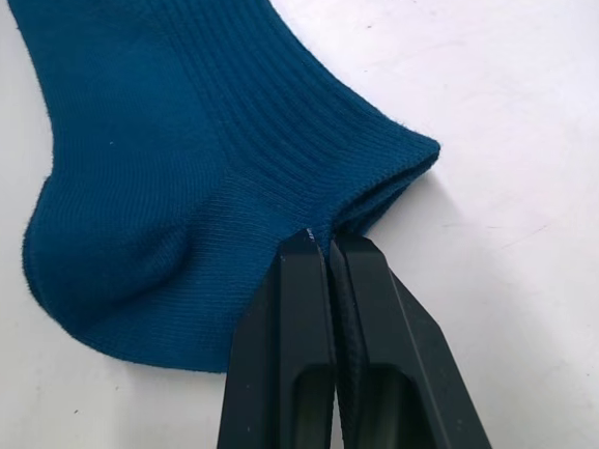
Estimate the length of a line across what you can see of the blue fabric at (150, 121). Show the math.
Actual span ≈ 10.4 cm
Edges: (24, 251), (268, 0)
Apparent span = √((268 - 24)² + (251 - 0)²) = 350 px
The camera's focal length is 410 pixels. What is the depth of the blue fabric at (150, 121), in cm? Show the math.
Depth = focal length · actual span / apparent span = 410 · 10.4 / 350 = 12.2 cm
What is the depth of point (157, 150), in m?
0.114
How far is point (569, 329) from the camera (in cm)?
9.6
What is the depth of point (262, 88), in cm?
11.8
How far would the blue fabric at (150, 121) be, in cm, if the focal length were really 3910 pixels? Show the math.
Depth = focal length · actual span / apparent span = 3910 · 10.4 / 350 = 116.2 cm
